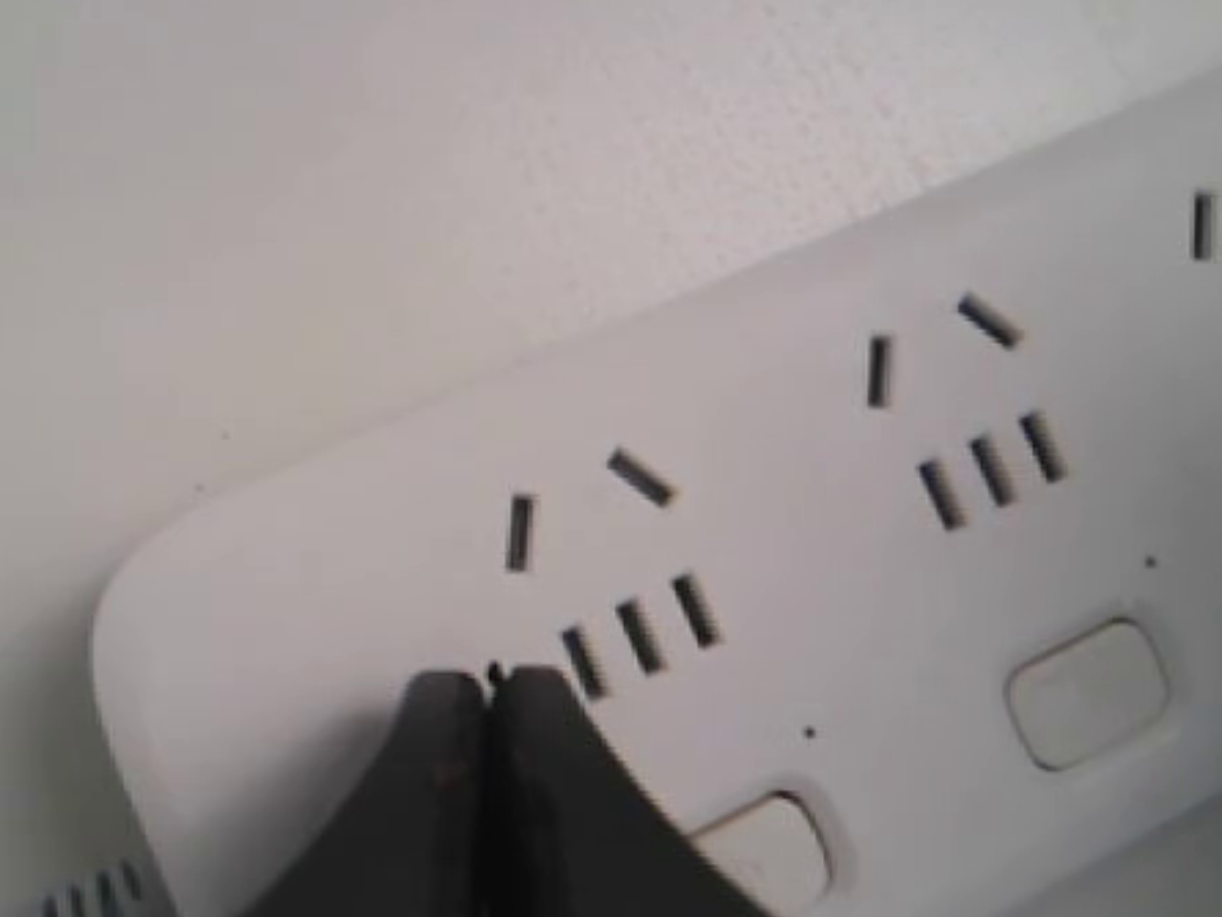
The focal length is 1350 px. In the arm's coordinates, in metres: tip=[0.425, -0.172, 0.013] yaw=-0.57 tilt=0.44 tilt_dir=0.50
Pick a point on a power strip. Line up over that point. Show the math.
Power strip: pixel (929, 542)
Going straight down, the gripper lands at: (413, 747)
Error right in the image ≈ 0.050 m
Error up in the image ≈ 0.025 m
Image right, in the arm's axes = (cos(yaw), sin(yaw)) = (cos(-0.57), sin(-0.57)) = (0.842, -0.540)
Image up, in the arm's axes = (-sin(yaw), cos(yaw)) = (0.540, 0.842)
Move = error right × image right + error up × image up = 0.050 × (0.842, -0.540) + 0.025 × (0.540, 0.842) = (0.056, -0.006) m
Goal = tip + move = (0.425, -0.172) + (0.056, -0.006) = (0.481, -0.178) m
Distance to move = √(0.056² + (-0.006)²) = 0.056 m
Lined up before the move (within 0.02 m)? 0.056 ≥ 0.02, so no
